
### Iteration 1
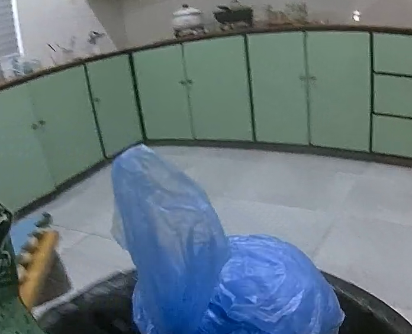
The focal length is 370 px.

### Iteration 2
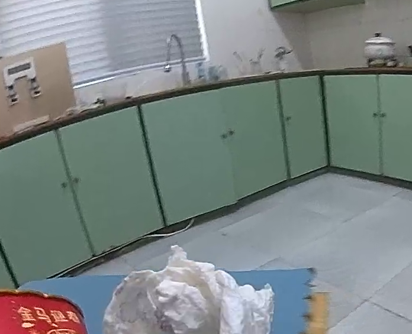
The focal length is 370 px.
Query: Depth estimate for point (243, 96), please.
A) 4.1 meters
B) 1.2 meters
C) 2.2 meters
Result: C) 2.2 meters
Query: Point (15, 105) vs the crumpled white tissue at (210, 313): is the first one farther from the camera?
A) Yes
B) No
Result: A) Yes
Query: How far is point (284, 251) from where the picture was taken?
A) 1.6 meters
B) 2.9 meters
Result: A) 1.6 meters
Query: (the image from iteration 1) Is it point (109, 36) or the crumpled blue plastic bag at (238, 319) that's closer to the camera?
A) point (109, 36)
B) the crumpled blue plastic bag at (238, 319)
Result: B) the crumpled blue plastic bag at (238, 319)
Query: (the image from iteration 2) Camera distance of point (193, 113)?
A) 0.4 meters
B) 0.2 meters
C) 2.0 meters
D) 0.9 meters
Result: C) 2.0 meters
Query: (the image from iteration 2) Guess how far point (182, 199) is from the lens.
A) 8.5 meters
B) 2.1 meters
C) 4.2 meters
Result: B) 2.1 meters
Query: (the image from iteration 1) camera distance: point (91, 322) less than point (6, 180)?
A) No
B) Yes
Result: B) Yes
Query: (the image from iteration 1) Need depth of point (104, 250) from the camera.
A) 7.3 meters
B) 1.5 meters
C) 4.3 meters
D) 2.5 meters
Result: B) 1.5 meters
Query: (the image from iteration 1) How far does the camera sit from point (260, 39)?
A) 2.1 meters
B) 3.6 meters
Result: A) 2.1 meters
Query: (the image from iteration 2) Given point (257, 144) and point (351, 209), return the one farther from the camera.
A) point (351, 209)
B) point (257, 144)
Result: B) point (257, 144)
